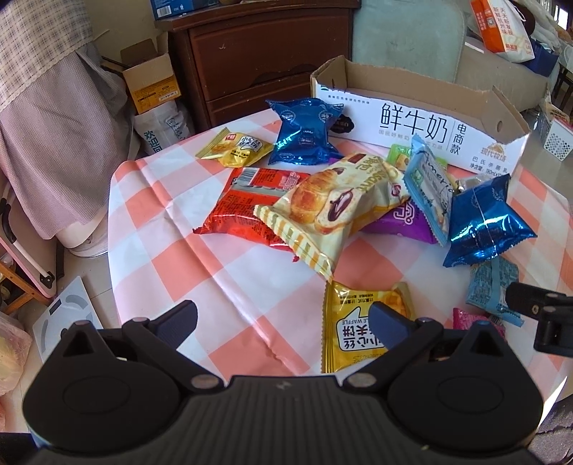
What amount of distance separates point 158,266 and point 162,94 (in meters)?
0.566

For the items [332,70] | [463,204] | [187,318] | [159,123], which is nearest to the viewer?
[187,318]

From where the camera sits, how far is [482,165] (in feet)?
0.843

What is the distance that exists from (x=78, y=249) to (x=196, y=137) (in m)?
0.558

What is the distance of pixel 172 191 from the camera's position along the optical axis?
0.291 m

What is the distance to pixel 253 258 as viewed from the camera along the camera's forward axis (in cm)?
23.3

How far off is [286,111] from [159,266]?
20.9 centimetres

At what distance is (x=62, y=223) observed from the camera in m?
0.506

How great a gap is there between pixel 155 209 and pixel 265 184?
13.4 centimetres

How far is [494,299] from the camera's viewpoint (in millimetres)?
167

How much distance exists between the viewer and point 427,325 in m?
0.085

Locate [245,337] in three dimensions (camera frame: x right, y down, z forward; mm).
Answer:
(-29, 74, 193)

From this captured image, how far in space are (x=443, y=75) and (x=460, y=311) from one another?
546 millimetres

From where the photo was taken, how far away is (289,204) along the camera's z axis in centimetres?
20.8

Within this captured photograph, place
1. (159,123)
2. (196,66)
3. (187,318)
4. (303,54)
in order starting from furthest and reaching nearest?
(159,123) > (303,54) > (196,66) > (187,318)

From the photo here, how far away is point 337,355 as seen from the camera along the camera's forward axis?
17.2cm

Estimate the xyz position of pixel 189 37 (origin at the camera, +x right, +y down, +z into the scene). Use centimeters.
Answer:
(-19.3, -42.0, 40.8)

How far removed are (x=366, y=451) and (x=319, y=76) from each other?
0.364 meters

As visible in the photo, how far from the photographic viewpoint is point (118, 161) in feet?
1.789

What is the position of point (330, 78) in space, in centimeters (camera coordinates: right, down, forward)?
(7.0, -24.4, 34.4)

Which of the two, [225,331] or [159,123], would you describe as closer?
[225,331]

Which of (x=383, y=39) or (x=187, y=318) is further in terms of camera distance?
(x=383, y=39)

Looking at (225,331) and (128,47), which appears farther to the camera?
(128,47)
